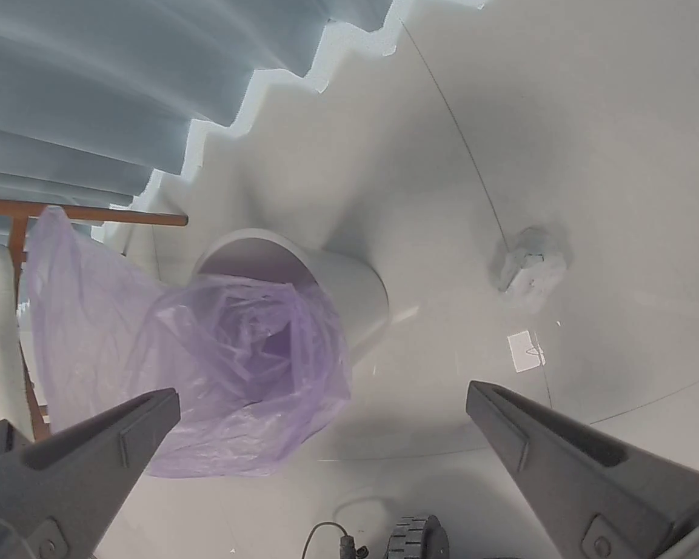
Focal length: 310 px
1. How far away does the spot at pixel (132, 180) sit from the point where this was shot?
(A) 70 cm (B) 147 cm
A
2. Please give distance of the spot at pixel (143, 261) from the spot at pixel (386, 211).
(A) 72 cm (B) 26 cm (C) 44 cm (D) 120 cm
A
3. Measure the spot at pixel (132, 180) to the spot at pixel (427, 223), straight line.
(A) 75 cm (B) 45 cm (C) 126 cm
A
